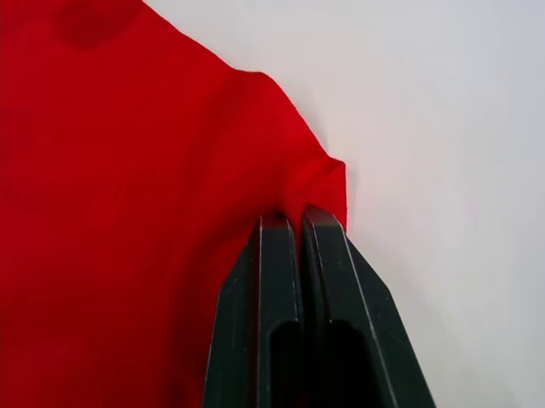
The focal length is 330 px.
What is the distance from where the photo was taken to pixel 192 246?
0.099 meters

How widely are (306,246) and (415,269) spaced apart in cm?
4.8

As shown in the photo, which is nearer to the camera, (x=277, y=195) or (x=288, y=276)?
(x=288, y=276)

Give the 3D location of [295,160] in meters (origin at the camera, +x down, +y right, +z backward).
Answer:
(-0.013, 0.007, -0.104)

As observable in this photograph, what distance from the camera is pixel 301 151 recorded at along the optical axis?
0.346ft

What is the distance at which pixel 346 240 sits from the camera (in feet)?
0.231

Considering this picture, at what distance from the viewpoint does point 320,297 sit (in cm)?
6.1

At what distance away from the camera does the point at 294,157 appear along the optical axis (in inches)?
4.09

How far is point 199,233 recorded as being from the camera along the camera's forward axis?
100 mm

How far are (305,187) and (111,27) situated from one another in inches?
4.37

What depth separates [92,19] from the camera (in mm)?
141

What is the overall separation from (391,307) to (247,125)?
0.072 meters

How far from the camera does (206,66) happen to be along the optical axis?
127mm

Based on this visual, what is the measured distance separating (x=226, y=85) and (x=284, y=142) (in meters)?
0.034

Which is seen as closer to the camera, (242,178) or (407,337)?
(407,337)

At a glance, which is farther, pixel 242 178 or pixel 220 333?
pixel 242 178

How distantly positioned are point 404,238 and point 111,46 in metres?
0.135

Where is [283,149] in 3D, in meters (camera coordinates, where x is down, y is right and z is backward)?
(-0.017, 0.003, -0.105)

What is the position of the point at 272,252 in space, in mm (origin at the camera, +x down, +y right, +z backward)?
(10, 0, -68)

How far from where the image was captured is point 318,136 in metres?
0.115
